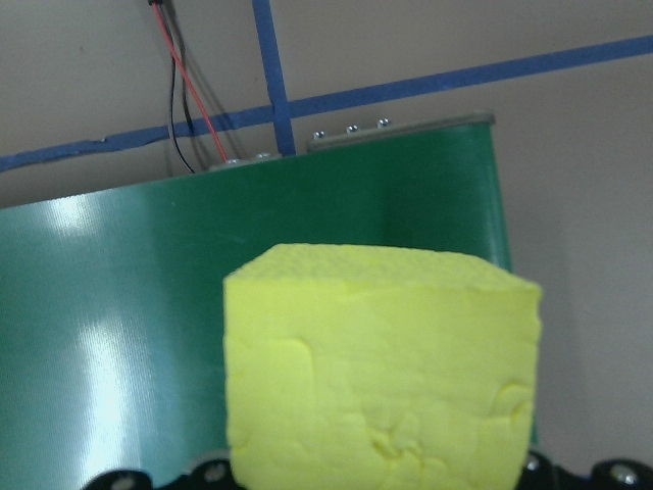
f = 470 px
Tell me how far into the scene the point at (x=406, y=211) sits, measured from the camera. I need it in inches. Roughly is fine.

8 in from the camera.

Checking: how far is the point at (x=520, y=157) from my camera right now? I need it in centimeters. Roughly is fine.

26 cm or so.

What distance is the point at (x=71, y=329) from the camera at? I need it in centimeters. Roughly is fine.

About 21 cm.

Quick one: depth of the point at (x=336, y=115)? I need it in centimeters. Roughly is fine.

It's roughly 27 cm from the lens.

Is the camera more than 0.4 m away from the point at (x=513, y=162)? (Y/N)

N

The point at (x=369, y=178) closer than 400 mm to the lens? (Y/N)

Y

